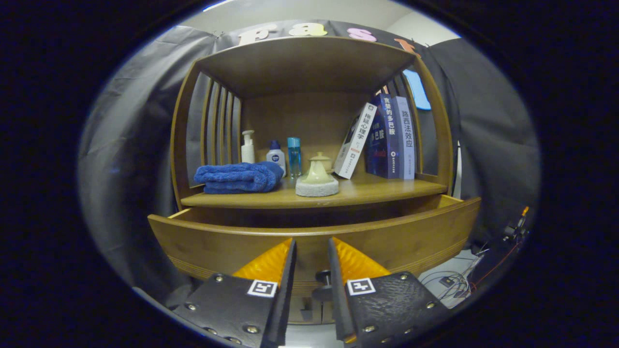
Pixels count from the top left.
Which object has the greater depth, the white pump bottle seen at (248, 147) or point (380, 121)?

The white pump bottle seen at (248, 147) is the more distant one.

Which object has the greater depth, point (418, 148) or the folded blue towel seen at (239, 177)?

Point (418, 148) is the more distant one.

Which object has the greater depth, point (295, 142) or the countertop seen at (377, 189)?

Point (295, 142) is the more distant one.

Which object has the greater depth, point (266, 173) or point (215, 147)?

Point (215, 147) is the more distant one.

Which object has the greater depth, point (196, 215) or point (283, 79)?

Point (283, 79) is the more distant one.

